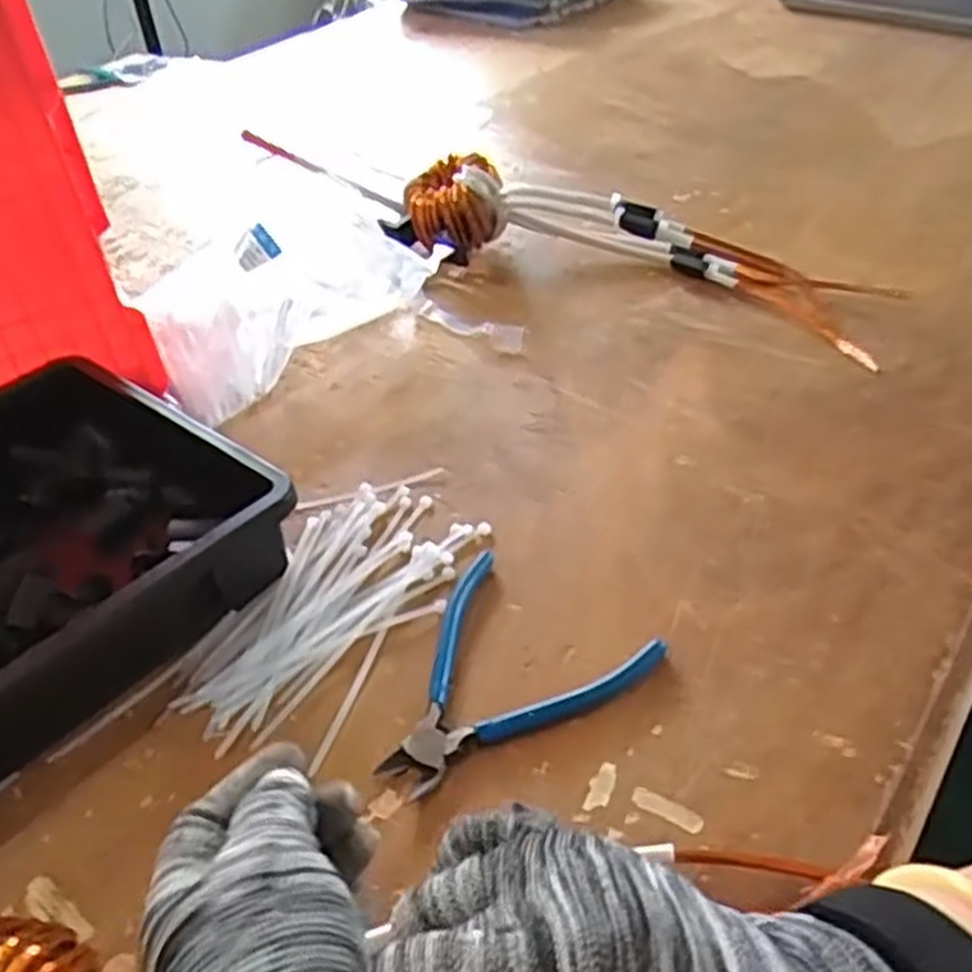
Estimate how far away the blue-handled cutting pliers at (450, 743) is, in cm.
45.7
